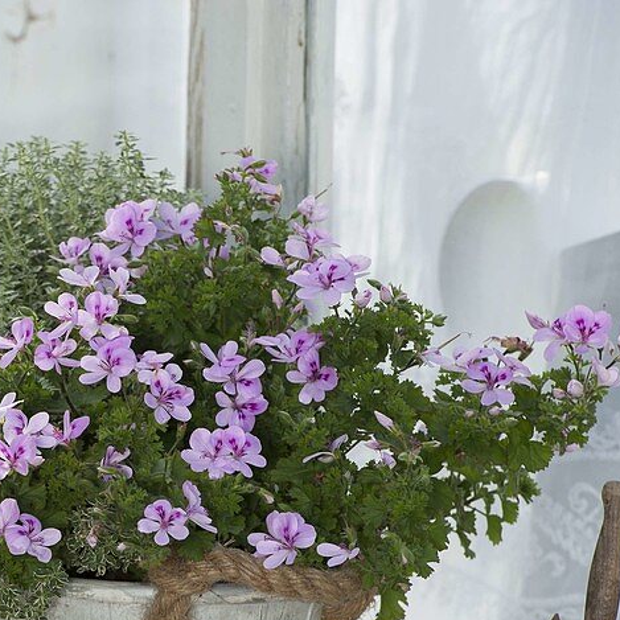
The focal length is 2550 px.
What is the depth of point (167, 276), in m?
1.470
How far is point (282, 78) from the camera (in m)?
1.657
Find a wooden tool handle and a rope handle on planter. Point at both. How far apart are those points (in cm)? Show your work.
Wooden tool handle: at (600, 596), depth ~ 142.4 cm
Rope handle on planter: at (250, 575), depth ~ 144.0 cm
Difference across the image ~ 19.4 cm
Depth difference = 144.0 - 142.4 = 1.6 cm
Total distance = sqrt(difference across the image**2 + depth difference**2) = sqrt(19.4**2 + 1.6**2) = 19.5 cm
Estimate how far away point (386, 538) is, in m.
1.410
